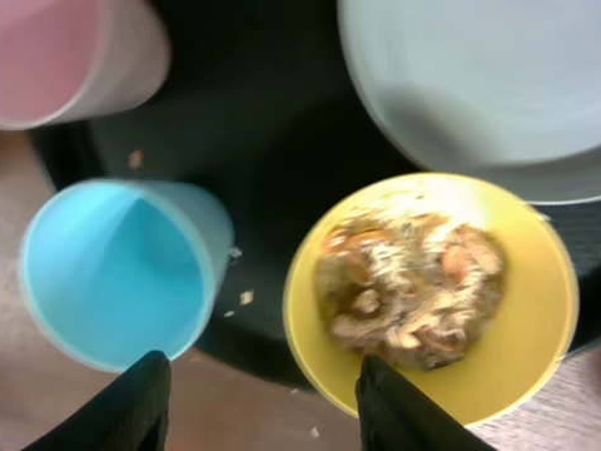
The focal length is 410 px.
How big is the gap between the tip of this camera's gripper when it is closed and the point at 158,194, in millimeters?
85

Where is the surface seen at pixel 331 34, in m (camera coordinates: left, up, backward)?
(-0.015, 0.096, -0.206)

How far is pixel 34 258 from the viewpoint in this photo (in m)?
0.149

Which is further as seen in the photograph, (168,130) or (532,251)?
(168,130)

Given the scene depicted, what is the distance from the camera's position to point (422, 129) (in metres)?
0.211

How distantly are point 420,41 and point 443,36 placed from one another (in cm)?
1.1

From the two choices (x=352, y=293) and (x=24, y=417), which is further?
(x=24, y=417)

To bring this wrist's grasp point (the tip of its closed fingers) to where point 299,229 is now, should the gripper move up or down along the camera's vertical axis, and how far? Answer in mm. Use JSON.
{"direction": "up", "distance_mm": 32}

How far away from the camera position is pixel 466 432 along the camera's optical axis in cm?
6.3

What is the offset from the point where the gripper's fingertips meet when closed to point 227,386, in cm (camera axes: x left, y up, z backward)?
(3.8, -6.8, -16.2)

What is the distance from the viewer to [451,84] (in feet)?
0.675

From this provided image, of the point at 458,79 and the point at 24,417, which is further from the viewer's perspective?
the point at 24,417

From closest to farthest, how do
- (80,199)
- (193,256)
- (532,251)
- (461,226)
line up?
(80,199), (532,251), (461,226), (193,256)

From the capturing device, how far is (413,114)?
0.210m

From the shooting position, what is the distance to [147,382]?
7.6 centimetres

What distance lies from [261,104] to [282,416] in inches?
7.53

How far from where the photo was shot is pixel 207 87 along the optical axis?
0.214m

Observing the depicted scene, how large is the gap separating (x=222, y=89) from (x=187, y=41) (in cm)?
3.1

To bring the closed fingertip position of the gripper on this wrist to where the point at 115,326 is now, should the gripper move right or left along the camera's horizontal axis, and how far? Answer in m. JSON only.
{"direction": "left", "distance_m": 0.071}

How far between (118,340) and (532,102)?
221 mm

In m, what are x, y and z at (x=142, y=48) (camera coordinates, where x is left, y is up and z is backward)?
(0.068, 0.076, -0.168)

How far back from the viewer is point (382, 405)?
0.253 ft

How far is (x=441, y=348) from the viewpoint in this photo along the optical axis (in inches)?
8.58

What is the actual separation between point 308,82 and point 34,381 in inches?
10.59

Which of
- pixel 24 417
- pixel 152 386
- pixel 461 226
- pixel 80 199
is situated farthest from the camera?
pixel 24 417

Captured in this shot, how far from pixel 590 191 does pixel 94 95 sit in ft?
0.754

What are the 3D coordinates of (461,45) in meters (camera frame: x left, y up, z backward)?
(-0.077, 0.086, -0.202)
